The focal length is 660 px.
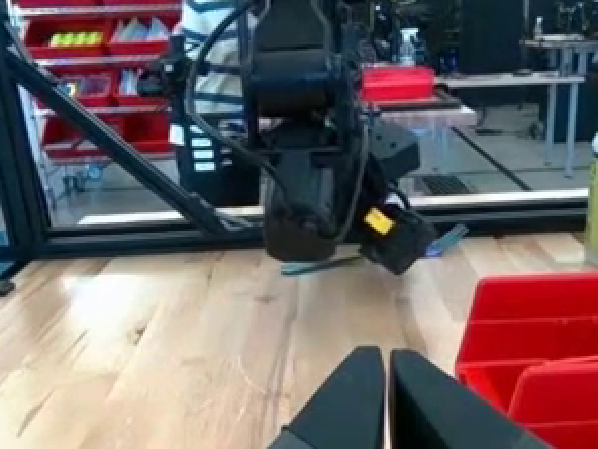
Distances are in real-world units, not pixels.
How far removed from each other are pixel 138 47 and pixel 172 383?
3.818 meters

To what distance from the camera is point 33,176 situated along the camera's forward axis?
30.01 inches

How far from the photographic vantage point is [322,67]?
493 millimetres

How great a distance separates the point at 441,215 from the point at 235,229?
24.9 cm

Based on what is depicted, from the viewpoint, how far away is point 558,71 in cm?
482.2

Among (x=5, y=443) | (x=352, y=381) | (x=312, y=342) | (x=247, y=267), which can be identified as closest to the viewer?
(x=352, y=381)

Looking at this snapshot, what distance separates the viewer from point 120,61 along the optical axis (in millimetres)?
3965

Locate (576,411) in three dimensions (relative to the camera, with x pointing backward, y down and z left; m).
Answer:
(-0.269, 0.079, -0.118)

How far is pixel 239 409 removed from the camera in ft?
1.436

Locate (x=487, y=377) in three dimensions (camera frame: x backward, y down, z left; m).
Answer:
(-0.362, 0.086, -0.107)

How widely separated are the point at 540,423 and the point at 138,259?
56.2 centimetres

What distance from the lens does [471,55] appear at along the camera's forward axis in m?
4.941

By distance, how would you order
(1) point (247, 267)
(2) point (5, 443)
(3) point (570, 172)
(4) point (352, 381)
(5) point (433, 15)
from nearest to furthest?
(4) point (352, 381) → (2) point (5, 443) → (1) point (247, 267) → (3) point (570, 172) → (5) point (433, 15)

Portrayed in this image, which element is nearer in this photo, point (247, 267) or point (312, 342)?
point (312, 342)

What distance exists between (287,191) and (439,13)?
15.450 ft

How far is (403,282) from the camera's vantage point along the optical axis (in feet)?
2.085

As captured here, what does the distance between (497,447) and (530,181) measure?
14.354 feet

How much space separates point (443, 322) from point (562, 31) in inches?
200.66

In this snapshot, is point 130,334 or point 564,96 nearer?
point 130,334

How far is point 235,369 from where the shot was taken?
1.622 ft

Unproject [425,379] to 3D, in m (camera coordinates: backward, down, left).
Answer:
(-0.089, 0.021, -0.017)

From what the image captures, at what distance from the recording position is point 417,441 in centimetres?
8.3
